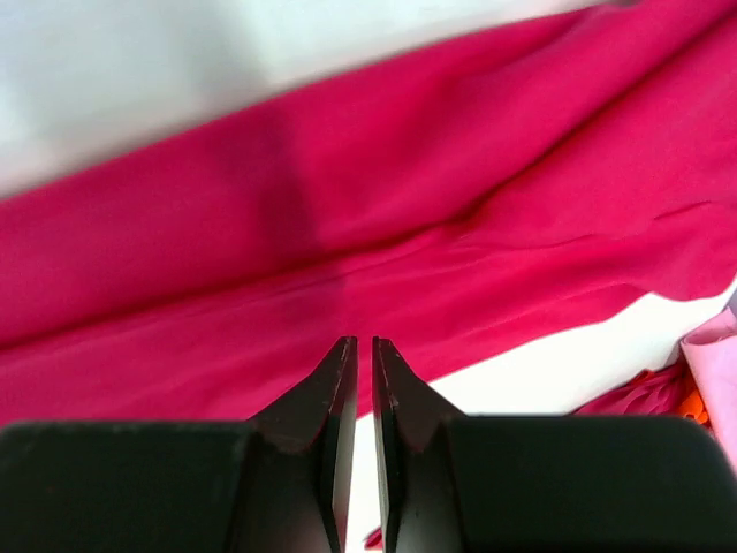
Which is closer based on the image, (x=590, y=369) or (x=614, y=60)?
(x=614, y=60)

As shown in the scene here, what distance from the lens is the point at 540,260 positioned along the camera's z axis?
9.14 inches

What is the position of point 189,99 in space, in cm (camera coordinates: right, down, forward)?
(-4.8, -4.8, 12.4)

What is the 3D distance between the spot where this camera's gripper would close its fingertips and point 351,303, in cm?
4.8

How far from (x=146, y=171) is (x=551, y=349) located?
0.992 feet

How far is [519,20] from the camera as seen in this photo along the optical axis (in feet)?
0.50

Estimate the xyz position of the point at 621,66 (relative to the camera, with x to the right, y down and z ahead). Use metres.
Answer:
(0.098, -0.080, 0.172)

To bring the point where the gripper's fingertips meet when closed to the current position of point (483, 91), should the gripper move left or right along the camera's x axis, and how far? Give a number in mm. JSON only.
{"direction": "right", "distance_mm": 40}

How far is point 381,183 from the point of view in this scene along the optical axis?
0.16 metres

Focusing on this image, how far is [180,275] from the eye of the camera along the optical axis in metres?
0.16

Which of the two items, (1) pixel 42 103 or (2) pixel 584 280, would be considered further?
(2) pixel 584 280

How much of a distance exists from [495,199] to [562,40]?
0.202 ft

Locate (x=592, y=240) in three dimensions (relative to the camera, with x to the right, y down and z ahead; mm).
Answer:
(122, -18, 241)

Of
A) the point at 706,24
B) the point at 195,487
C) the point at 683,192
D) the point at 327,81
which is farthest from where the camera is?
the point at 683,192

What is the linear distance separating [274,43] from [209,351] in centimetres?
11.6

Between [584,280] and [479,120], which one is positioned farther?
[584,280]

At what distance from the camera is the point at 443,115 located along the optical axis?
15.5 cm

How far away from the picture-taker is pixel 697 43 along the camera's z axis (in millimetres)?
182

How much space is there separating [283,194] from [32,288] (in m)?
0.08

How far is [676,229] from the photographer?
0.27 m

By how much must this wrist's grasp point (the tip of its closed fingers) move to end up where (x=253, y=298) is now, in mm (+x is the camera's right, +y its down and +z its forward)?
(-42, -11, 25)

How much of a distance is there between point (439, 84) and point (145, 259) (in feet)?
0.37

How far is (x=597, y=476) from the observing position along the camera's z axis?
0.03m

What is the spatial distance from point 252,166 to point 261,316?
6.3cm

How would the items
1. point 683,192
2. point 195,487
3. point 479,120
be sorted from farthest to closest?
point 683,192
point 479,120
point 195,487

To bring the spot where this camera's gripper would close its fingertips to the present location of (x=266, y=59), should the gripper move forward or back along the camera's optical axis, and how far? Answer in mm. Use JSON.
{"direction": "back", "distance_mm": 24}

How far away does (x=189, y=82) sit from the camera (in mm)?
121
